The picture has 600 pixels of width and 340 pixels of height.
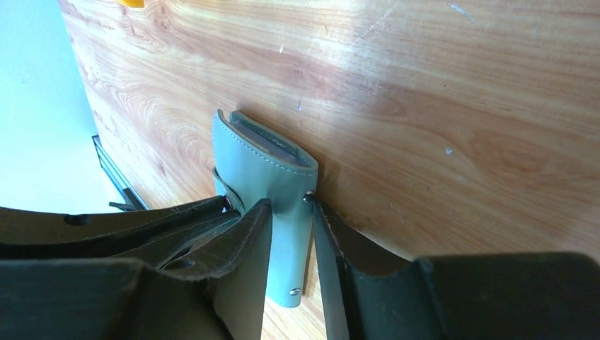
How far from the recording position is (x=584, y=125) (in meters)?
0.07

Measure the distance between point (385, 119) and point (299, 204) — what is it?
59 millimetres

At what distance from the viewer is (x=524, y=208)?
0.08 metres

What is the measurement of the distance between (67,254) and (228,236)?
0.218 ft

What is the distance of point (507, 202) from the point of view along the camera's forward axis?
3.42 inches

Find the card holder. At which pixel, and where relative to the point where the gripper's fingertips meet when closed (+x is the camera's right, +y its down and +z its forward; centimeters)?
(269, 163), offset (-1.2, -2.0, -0.9)

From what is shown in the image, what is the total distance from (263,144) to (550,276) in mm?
130

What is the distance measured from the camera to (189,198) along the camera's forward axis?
299mm

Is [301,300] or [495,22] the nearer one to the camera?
[495,22]

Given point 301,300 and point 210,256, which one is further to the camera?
point 301,300

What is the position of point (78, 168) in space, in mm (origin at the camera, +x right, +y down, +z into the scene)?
(-473, 0, 652)

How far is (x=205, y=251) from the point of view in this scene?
8.3 cm

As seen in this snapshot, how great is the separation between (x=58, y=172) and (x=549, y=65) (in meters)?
0.79

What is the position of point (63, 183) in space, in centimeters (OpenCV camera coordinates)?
(-50.1, 3.3, 64.4)

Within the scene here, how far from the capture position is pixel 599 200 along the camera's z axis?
72 mm

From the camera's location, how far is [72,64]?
55.8cm

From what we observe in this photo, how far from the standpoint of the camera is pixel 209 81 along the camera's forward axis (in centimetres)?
19.5

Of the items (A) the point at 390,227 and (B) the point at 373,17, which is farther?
(A) the point at 390,227
